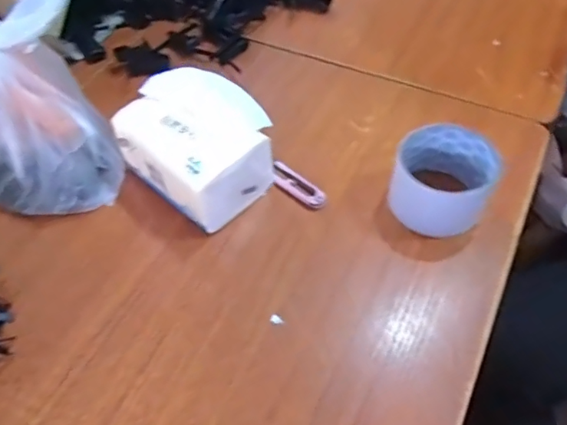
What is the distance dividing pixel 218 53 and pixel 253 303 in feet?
1.09

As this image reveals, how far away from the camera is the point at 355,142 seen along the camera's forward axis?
0.53 meters

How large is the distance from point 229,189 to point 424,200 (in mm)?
169

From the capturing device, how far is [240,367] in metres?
0.39

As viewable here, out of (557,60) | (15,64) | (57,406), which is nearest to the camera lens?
(57,406)

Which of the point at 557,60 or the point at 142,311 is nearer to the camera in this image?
the point at 142,311

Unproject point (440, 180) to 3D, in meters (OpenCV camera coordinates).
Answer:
(0.154, -0.031, 0.504)

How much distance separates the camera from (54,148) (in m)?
0.44

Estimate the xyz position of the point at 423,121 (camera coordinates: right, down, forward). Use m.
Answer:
(0.148, -0.096, 0.540)

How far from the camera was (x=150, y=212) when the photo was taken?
0.48 m

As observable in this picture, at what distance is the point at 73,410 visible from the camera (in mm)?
369

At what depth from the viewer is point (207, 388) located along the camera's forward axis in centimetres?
38.4

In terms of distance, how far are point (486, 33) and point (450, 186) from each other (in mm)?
259

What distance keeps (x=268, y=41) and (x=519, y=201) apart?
0.35 meters

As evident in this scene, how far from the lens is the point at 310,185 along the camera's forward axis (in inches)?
19.22

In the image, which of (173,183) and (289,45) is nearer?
(173,183)

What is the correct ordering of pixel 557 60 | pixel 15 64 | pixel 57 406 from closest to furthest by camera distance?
pixel 57 406, pixel 15 64, pixel 557 60

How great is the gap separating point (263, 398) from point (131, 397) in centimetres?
10.1

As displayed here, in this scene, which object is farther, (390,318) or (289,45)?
(289,45)

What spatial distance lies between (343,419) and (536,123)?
1.229 ft

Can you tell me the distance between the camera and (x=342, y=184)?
0.50 metres

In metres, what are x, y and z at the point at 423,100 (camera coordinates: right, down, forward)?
(0.153, -0.122, 0.560)

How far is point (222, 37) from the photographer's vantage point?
62.2cm
